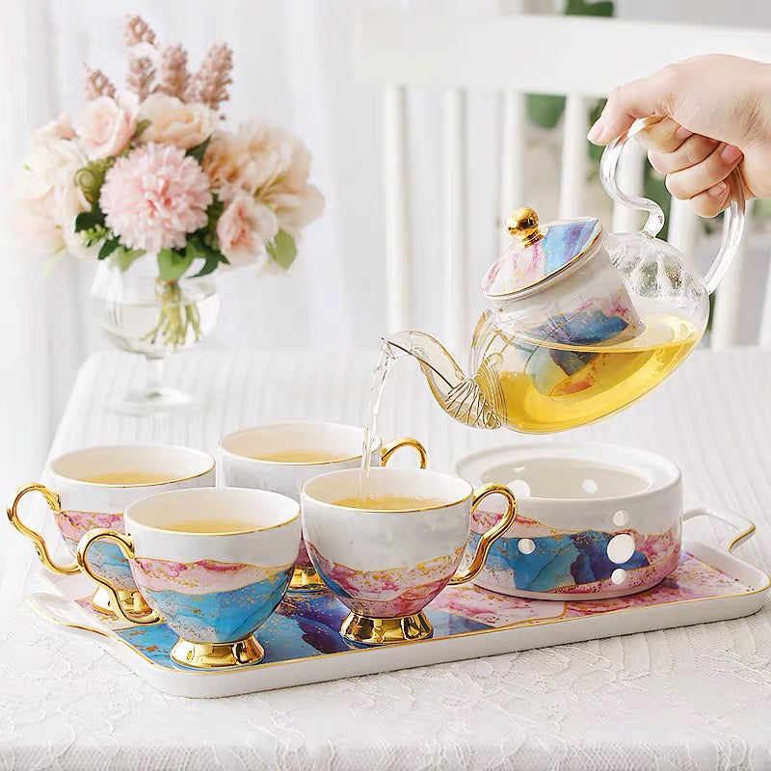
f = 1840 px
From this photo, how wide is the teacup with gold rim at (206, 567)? About 4.1 in, judging by the image.
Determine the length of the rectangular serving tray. 14.6 in, roughly.
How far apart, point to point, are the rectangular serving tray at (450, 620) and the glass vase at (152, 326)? About 24.0 in apart.
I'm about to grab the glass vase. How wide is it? My estimate is 3.6 in.
